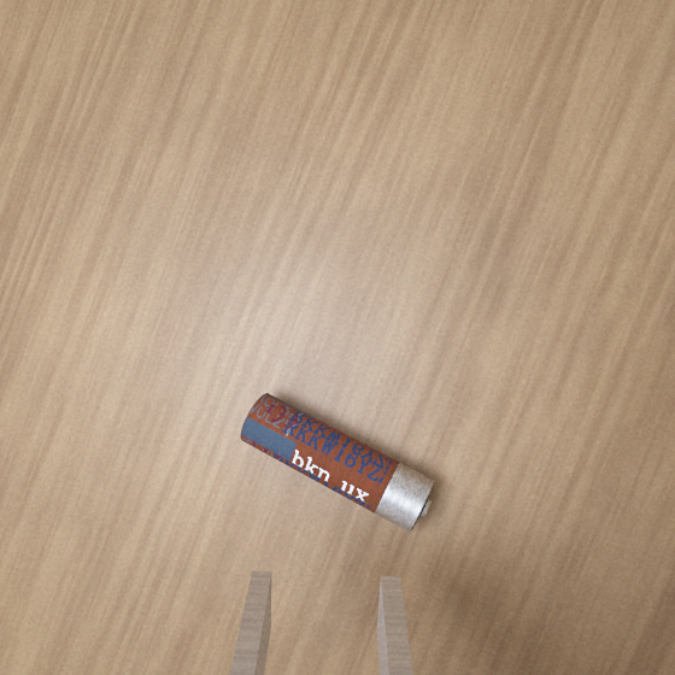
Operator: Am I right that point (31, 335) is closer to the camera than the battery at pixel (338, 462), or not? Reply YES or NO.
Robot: NO
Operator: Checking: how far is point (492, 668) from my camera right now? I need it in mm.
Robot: 158 mm
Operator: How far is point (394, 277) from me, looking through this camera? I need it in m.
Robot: 0.167 m
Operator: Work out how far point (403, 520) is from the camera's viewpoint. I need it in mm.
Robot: 151 mm
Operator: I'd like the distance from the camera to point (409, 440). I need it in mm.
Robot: 165 mm
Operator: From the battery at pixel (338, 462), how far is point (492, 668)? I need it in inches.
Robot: 2.6 in
